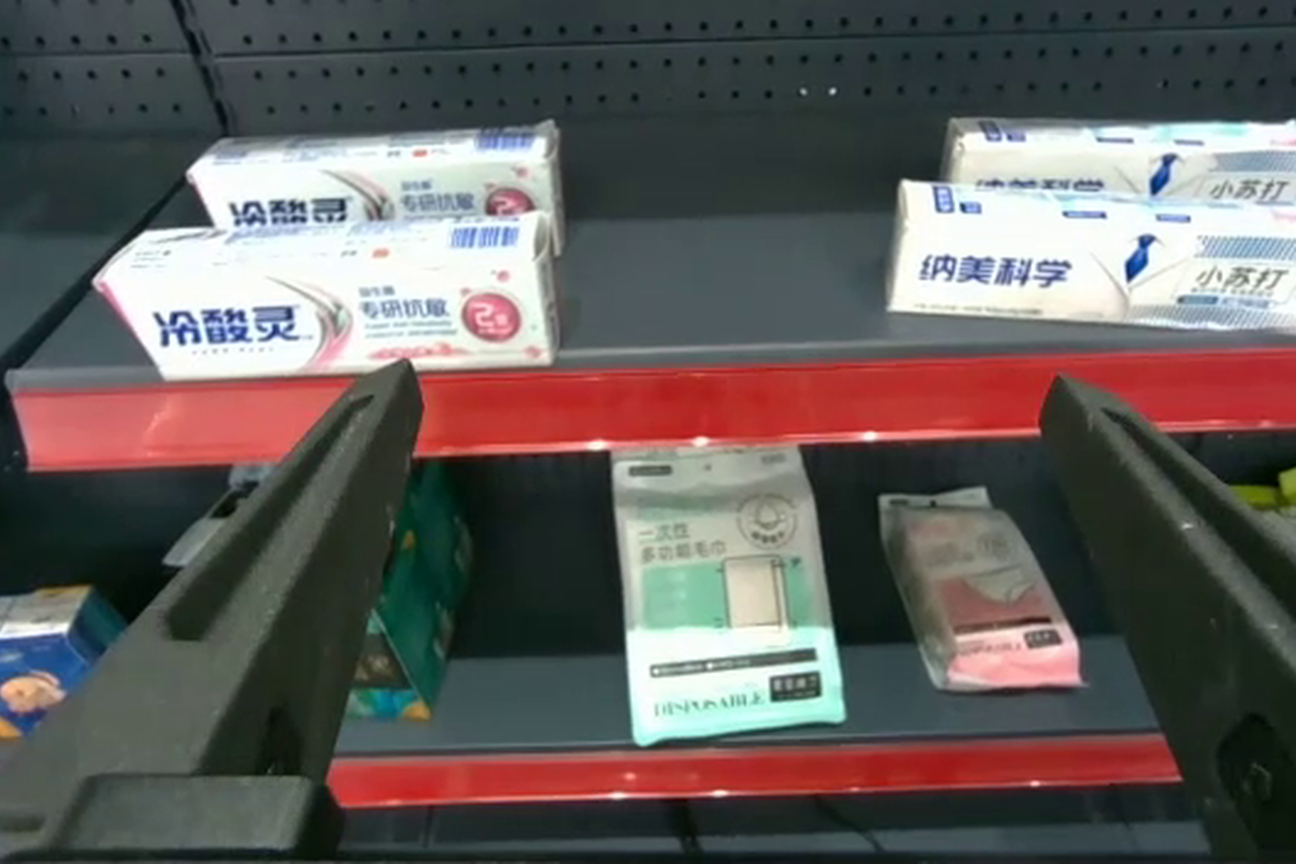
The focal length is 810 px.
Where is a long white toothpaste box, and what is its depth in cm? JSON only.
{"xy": [1012, 254], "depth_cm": 38.1}
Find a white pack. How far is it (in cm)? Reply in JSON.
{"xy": [1292, 163], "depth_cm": 42.1}
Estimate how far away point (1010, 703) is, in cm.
67.9
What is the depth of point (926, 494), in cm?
83.3
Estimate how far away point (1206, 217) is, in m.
0.362
